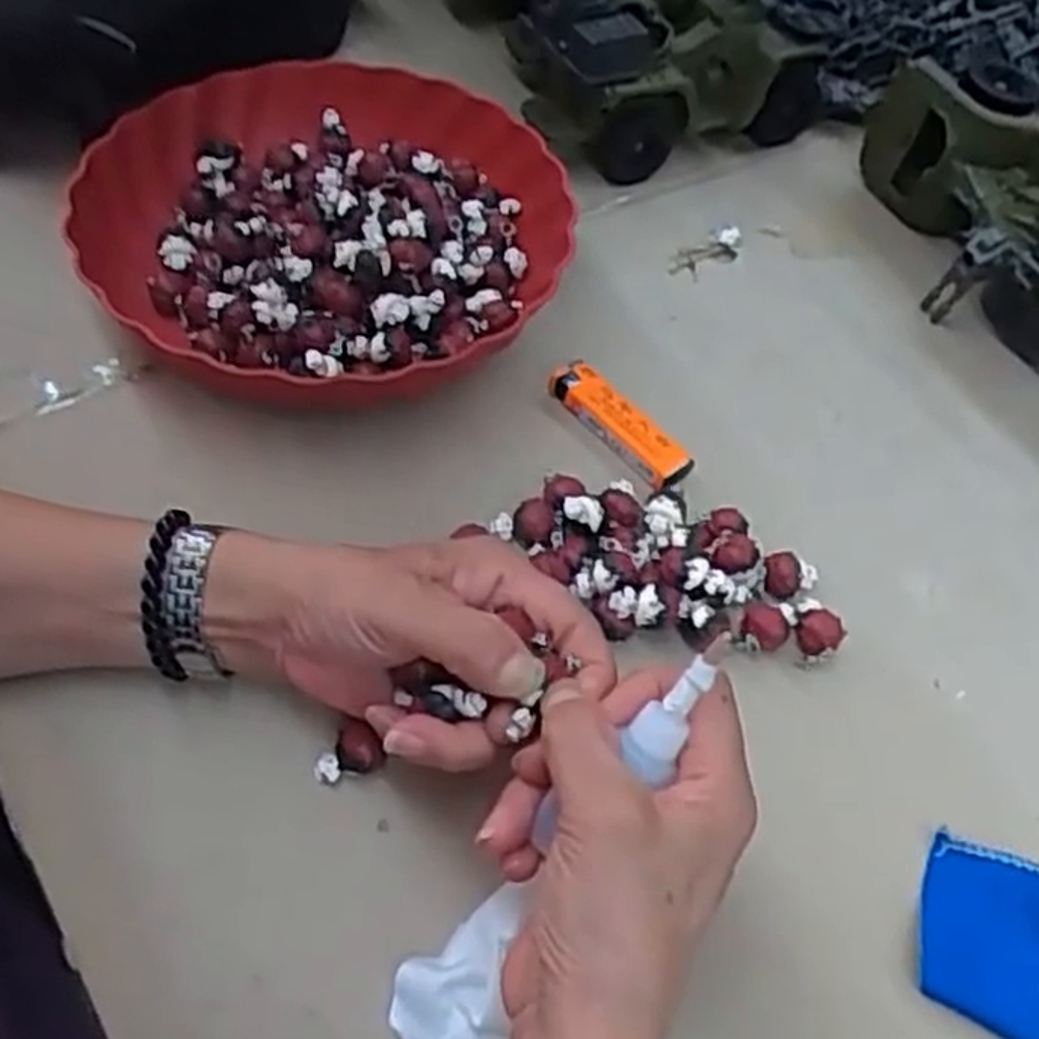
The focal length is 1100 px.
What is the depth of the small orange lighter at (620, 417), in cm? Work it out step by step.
Edges: (557, 369), (681, 481)
Actual size ~ 8.1 cm
Size in the image = sqrt((681 - 557)**2 + (481 - 369)**2) = 167 px
Distance = focal length * actual size / size in the image = 1100 * 8.1 / 167 = 53.4 cm
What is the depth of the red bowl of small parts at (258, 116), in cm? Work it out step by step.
Edges: (62, 233), (574, 233)
Actual size ~ 26.6 cm
Size in the image = 574 - 62 = 512 px
Distance = focal length * actual size / size in the image = 1100 * 26.6 / 512 = 57.1 cm
